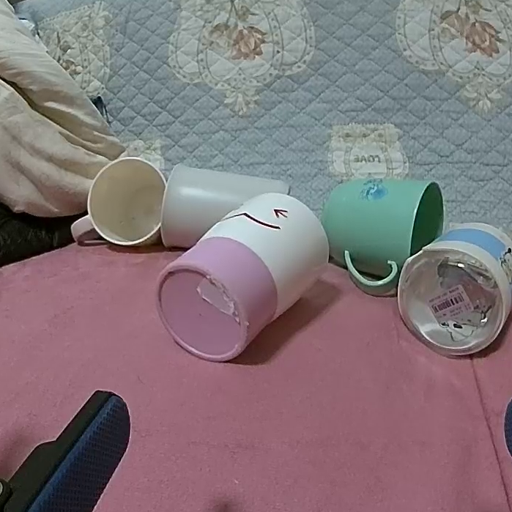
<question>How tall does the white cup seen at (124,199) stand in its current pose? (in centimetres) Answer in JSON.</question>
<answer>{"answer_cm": 7.0}</answer>
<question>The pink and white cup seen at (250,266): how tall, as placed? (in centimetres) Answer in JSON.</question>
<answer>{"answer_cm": 7.6}</answer>
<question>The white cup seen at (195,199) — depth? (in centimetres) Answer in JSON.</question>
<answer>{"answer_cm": 38.8}</answer>
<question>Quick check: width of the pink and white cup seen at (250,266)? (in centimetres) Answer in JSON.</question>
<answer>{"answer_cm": 6.5}</answer>
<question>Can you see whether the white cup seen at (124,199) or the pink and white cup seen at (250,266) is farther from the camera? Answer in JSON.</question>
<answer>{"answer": "white cup"}</answer>
